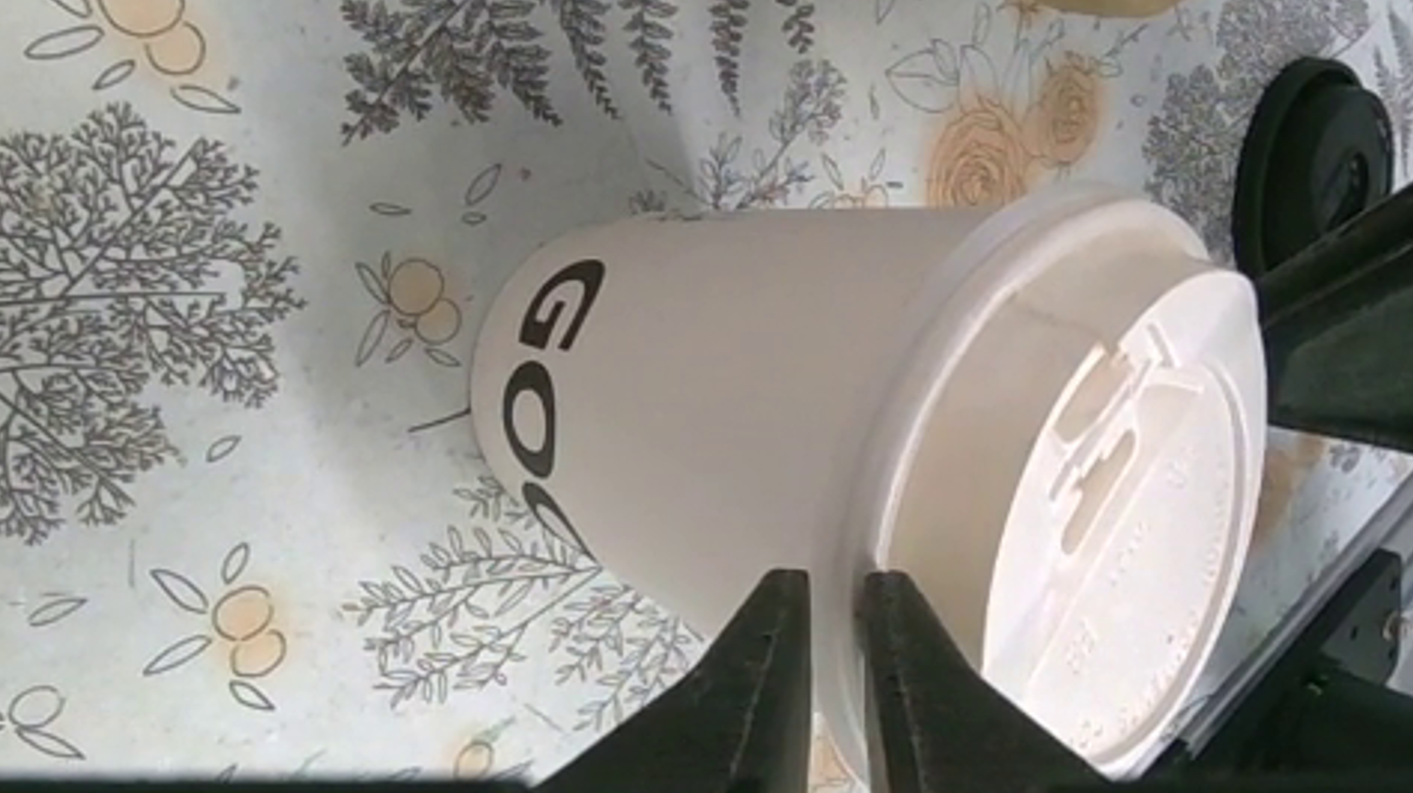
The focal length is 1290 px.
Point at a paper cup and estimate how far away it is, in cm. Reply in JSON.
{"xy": [839, 395], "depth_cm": 15.7}
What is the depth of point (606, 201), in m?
0.246
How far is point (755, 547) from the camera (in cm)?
16.8
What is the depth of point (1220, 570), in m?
0.198
